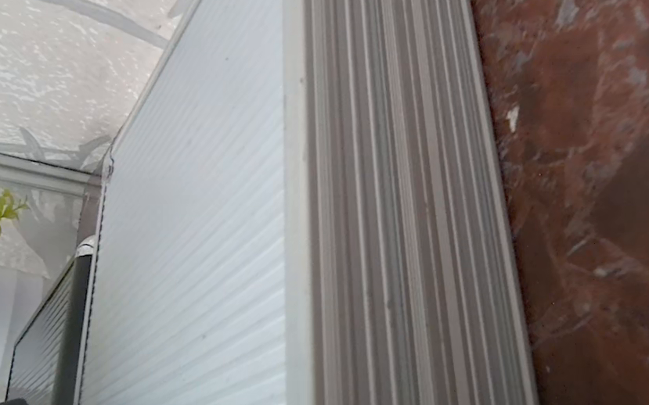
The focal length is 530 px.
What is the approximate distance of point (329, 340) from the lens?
3.64 inches

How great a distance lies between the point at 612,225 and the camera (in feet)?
0.365

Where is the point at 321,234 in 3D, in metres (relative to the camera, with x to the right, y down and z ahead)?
(0.000, 0.006, 0.100)

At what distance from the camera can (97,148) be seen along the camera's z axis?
821 millimetres

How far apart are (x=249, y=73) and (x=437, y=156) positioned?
53 mm

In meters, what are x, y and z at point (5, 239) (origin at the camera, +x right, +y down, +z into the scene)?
(-0.442, 0.052, 0.829)

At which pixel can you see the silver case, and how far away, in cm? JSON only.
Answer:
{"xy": [405, 242], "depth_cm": 11.0}

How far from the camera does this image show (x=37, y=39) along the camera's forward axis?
23.71 inches

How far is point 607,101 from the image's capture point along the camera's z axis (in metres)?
0.118

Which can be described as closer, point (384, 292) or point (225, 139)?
point (384, 292)

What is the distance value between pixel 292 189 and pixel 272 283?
1.8 cm

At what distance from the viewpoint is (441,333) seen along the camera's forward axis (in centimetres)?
10.6

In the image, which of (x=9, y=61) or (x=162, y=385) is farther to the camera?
(x=9, y=61)

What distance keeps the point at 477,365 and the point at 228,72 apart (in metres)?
0.102

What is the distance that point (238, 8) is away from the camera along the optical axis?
161 millimetres

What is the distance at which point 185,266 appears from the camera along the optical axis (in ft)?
0.520

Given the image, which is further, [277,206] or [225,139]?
[225,139]

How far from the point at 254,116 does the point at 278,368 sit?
0.060 meters
